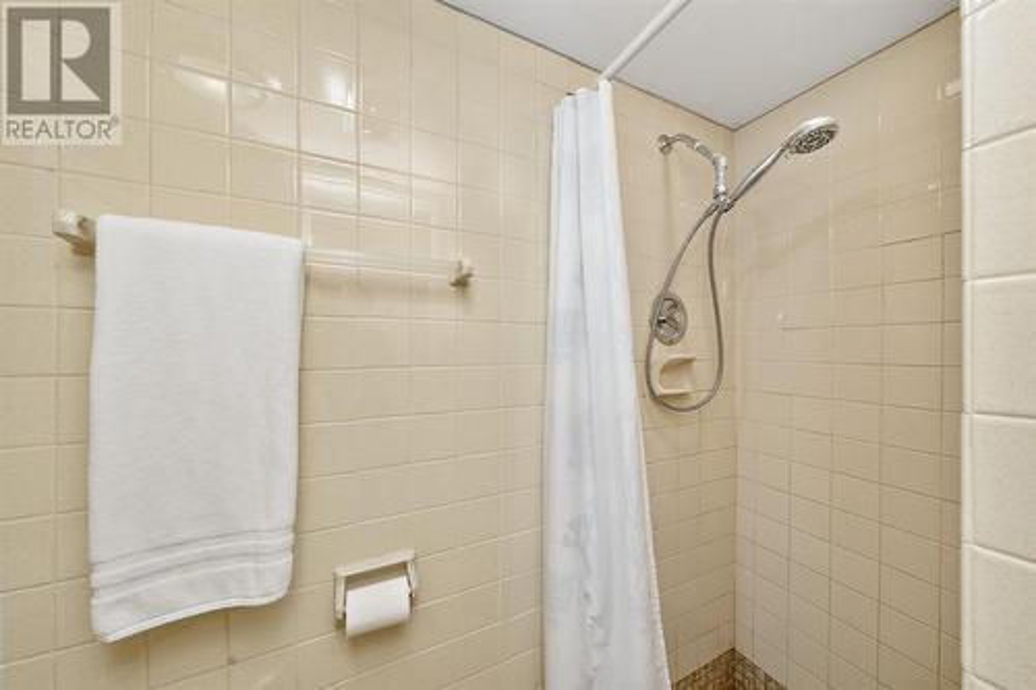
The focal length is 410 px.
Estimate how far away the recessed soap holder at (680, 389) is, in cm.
133.6
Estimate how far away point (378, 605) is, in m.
0.851
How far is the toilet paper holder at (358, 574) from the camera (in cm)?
87.8
